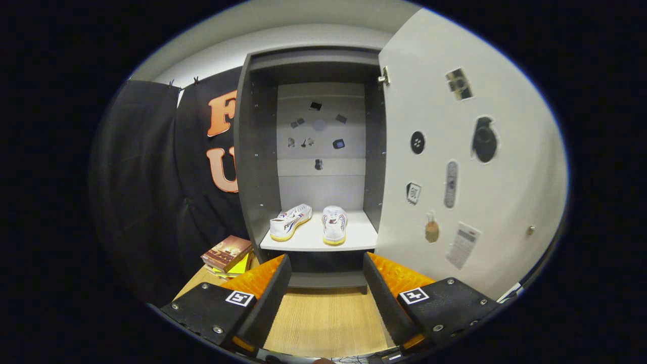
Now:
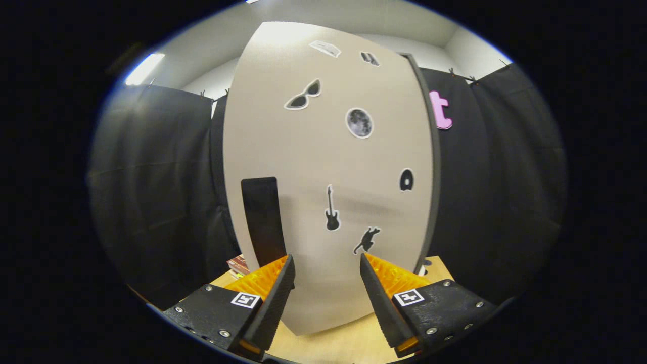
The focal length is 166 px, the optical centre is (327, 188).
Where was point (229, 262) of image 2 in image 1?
[203, 256]
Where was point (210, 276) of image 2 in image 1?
[187, 272]
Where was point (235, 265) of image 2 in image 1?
[209, 259]
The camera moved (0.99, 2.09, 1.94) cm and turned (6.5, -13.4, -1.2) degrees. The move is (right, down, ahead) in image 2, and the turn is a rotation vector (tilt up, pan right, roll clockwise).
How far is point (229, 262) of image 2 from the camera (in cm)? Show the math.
Match in image 1: (203, 256)
Lens distortion: too large to triangulate
Depth ≈ 58.0 cm
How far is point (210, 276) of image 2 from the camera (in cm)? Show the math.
Match in image 1: (187, 272)
Lens distortion: too large to triangulate
Depth ≈ 75.4 cm
